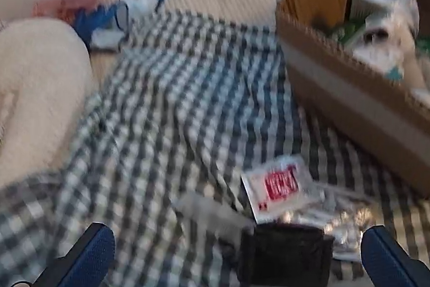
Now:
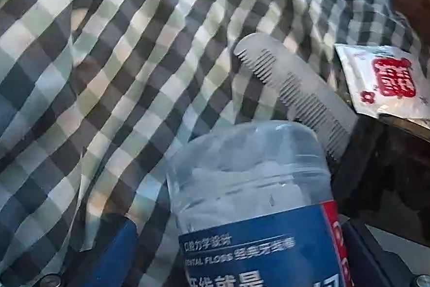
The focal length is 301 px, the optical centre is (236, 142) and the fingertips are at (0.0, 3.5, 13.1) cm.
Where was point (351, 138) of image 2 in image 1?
[241, 244]
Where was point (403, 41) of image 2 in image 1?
[293, 144]
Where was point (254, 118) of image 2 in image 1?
[197, 243]
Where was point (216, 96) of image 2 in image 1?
[173, 237]
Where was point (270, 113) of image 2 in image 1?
[205, 237]
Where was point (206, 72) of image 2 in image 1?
[163, 226]
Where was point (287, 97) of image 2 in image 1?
[212, 226]
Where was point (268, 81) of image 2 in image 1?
[199, 221]
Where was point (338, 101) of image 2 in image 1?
[243, 219]
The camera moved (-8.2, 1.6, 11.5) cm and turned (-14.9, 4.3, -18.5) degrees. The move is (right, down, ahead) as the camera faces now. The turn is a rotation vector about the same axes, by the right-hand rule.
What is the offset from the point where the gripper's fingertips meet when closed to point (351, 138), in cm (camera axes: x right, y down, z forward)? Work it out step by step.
In image 1: (241, 244)
Lens distortion: small
With the camera's turn undone = (241, 244) rotated by (14.9, -4.3, 18.5) degrees = (200, 157)
Shift in x = 200 - 351 = -151 px
Pixels from centre = 200 - 236 = -36 px
Depth = (focal length * move right - pixels from centre * move ahead) / shift = (301 * (-8.2) - (-36) * 11.5) / (-151) = (-2468.2 - (-414)) / (-151) = -2054.2 / (-151) = 13.6 cm
Right of the camera: about 5.5 cm
Down from the camera: about -0.2 cm
Offset = (right, down, depth) - fingertips = (5.5, -0.2, 13.6) - (0.0, 3.5, 13.1) = (5.5, -3.7, 0.5) cm
Is that point where the fingertips would close? no
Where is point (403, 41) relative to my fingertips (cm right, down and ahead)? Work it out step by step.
In image 1: (293, 144)
Lens distortion: too large to triangulate
Estimated depth: about 19.6 cm
Right of the camera: about 12.8 cm
Down from the camera: about -7.7 cm
Offset = (right, down, depth) - fingertips = (12.8, -7.7, 19.6) - (0.0, 3.5, 13.1) = (12.8, -11.2, 6.5) cm
Is that point where the fingertips would close? no
